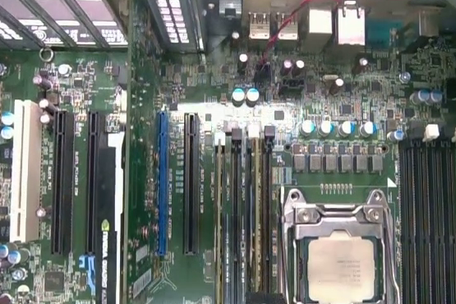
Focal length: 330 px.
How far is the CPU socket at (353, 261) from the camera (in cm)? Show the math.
Actual size ≈ 7.2 cm
Edges: (286, 261), (395, 261)
Apparent size = 395 - 286 = 109 px
Distance from the camera = focal length * actual size / apparent size = 330 * 7.2 / 109 = 21.8 cm
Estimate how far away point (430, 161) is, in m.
0.22
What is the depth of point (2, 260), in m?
0.20
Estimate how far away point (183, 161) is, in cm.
21.1
